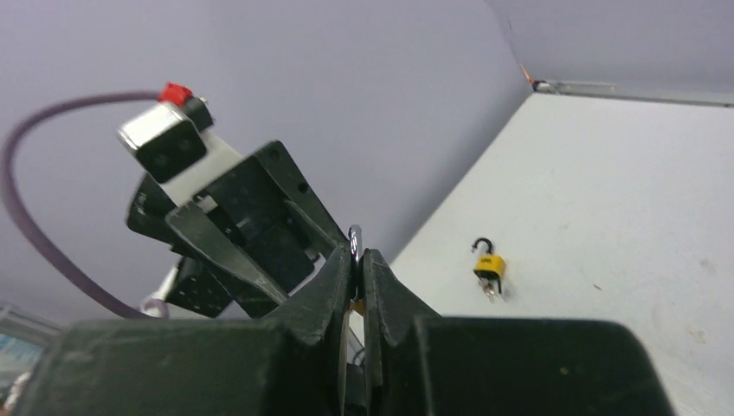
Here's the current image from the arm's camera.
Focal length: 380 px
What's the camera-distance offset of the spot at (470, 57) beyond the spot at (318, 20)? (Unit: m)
0.158m.

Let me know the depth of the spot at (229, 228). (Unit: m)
0.267m.

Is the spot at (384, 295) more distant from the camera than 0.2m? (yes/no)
No.

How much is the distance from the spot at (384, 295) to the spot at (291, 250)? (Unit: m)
0.205m.

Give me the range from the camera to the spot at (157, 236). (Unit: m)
0.334m.

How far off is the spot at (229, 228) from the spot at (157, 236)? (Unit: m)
0.112m.

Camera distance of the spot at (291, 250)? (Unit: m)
0.288m.

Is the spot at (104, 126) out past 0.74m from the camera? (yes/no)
No.

